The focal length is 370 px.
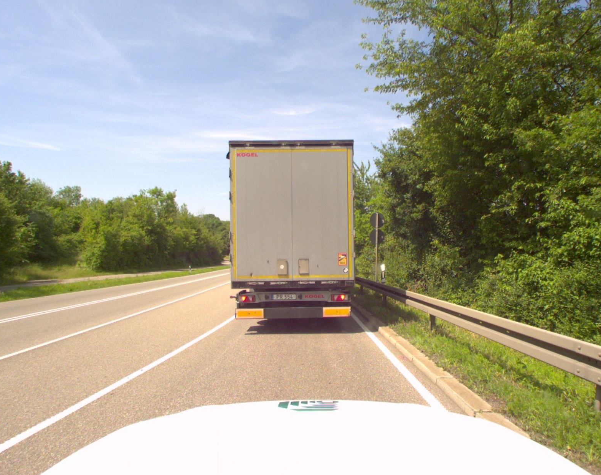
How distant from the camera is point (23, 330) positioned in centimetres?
835

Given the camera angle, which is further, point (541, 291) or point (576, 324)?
point (541, 291)

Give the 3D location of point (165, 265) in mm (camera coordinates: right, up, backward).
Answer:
(-21882, -4629, -60278)

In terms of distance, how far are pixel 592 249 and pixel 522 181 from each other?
2234 mm

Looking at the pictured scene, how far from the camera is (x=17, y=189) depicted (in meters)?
43.8

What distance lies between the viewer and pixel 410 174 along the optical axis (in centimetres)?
1433

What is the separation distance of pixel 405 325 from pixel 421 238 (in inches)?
335

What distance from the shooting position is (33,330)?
27.5ft

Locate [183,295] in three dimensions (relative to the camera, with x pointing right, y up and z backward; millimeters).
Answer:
(-5312, -2616, -16798)

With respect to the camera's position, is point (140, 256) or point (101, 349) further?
point (140, 256)

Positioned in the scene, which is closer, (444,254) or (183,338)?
(183,338)

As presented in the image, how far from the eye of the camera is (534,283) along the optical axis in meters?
7.39

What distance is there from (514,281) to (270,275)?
5.38 metres

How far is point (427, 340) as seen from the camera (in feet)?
20.2

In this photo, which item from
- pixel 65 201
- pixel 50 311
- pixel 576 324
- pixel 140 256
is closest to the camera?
pixel 576 324

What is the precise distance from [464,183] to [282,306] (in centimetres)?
671

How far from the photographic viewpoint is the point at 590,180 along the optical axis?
6.91 meters

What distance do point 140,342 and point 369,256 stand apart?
19082mm

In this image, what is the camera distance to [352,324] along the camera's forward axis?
8.12m

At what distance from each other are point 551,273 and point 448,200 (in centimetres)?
532

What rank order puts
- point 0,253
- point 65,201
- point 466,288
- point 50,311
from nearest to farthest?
point 466,288
point 50,311
point 0,253
point 65,201

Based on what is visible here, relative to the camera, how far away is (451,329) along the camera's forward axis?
21.9 feet

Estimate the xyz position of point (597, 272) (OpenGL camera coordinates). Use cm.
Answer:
(501, -59, -621)
